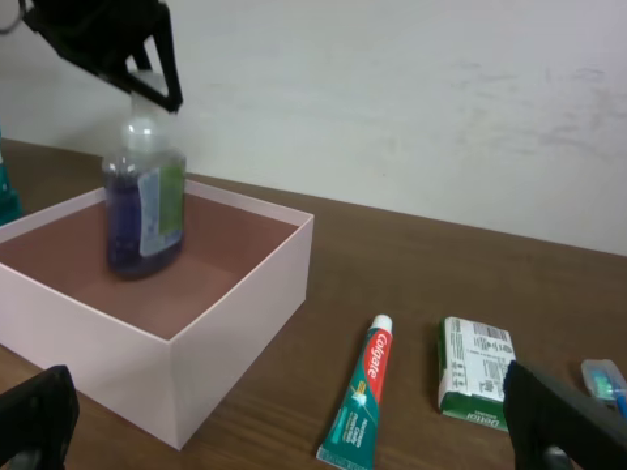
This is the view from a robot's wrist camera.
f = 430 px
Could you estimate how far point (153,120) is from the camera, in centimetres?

32.7 centimetres

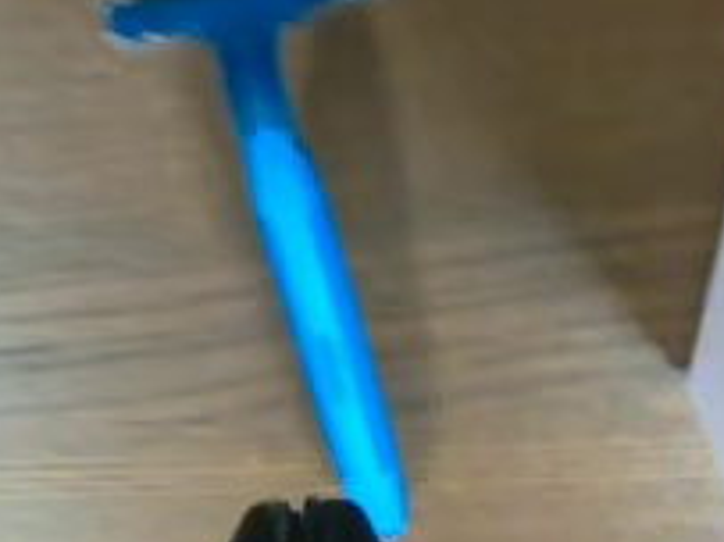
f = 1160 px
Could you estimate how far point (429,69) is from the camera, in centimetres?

18.8 centimetres

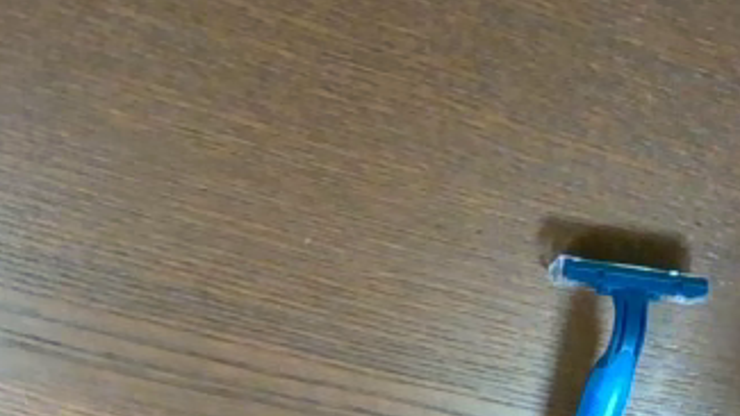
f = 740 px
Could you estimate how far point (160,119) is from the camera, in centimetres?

20.2 centimetres

